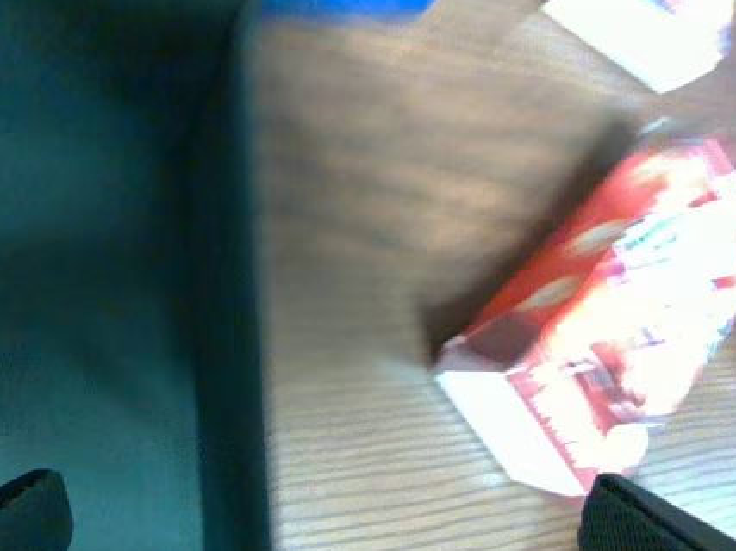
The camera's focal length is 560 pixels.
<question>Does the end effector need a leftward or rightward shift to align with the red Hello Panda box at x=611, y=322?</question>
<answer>right</answer>
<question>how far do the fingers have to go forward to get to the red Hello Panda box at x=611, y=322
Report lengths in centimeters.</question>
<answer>9.1 cm</answer>
